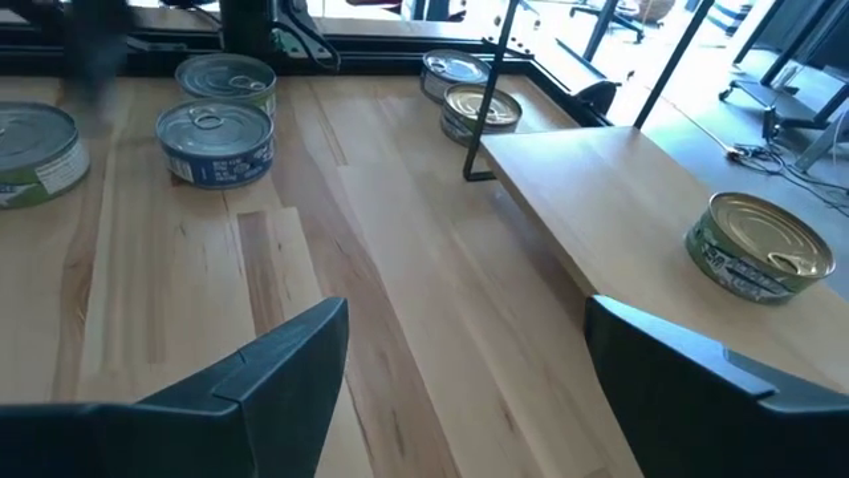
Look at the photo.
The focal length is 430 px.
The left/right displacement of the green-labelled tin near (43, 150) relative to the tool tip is 276 millimeters to the left.
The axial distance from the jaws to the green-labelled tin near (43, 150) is 196 millimeters.
